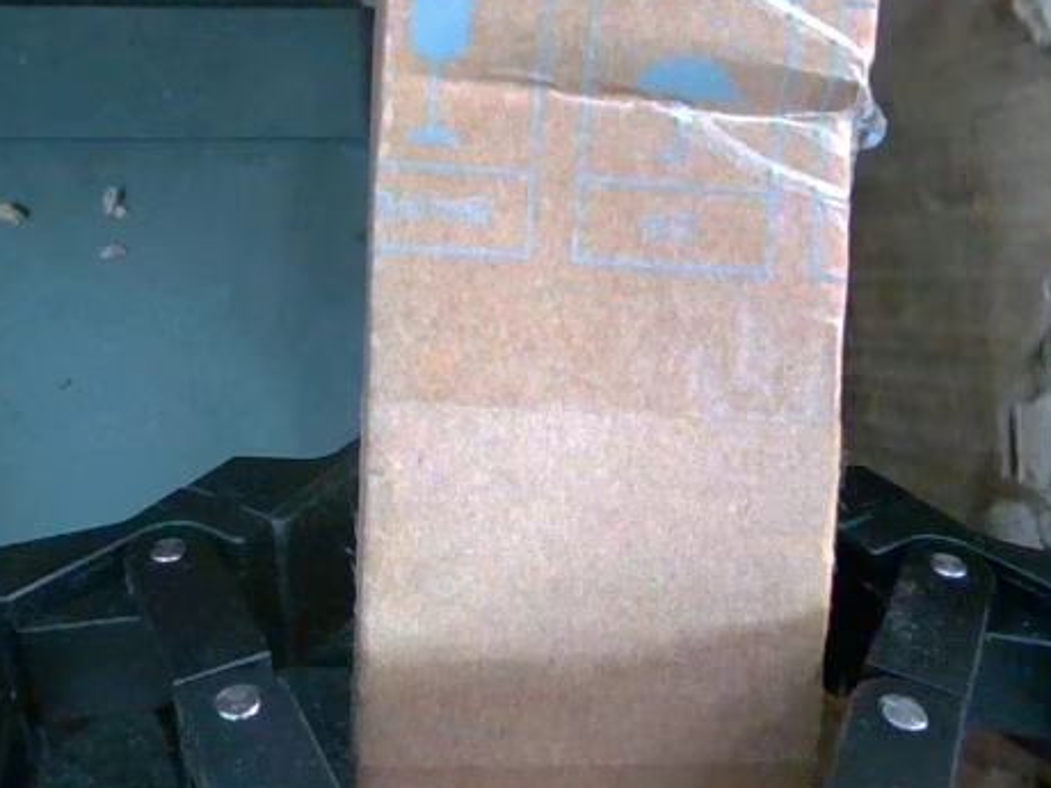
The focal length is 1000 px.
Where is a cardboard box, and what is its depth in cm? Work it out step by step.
Pixel: (613, 332)
Endpoints: (368, 331), (840, 347)
Size in pixels = √((840 - 368)² + (347 - 331)²) = 472 px
Actual size ≈ 5.2 cm
Depth = focal length · actual size / size in pixels = 1000 · 5.2 / 472 = 11.0 cm
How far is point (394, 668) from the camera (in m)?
0.11
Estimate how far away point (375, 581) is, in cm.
10.8
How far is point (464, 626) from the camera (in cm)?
10.9
